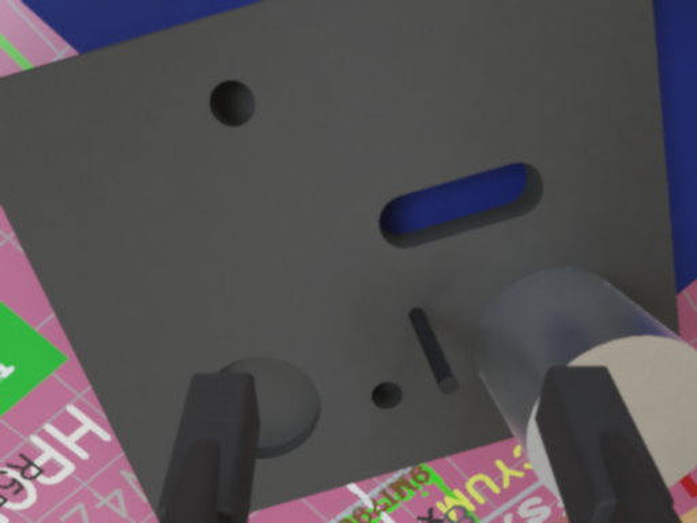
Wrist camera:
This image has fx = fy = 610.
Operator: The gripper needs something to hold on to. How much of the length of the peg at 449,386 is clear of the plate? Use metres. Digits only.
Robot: 0.040
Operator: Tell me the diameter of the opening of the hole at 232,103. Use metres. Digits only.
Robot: 0.012
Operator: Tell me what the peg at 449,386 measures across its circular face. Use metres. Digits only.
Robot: 0.005
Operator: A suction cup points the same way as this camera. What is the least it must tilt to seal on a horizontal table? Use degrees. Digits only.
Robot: 21
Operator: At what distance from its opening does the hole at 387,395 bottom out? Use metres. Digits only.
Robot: 0.009
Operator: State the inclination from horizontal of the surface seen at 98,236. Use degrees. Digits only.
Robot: 0
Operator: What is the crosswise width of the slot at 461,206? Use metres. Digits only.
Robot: 0.016
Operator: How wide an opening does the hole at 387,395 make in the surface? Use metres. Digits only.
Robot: 0.010
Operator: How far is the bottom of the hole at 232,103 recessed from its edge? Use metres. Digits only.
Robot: 0.010
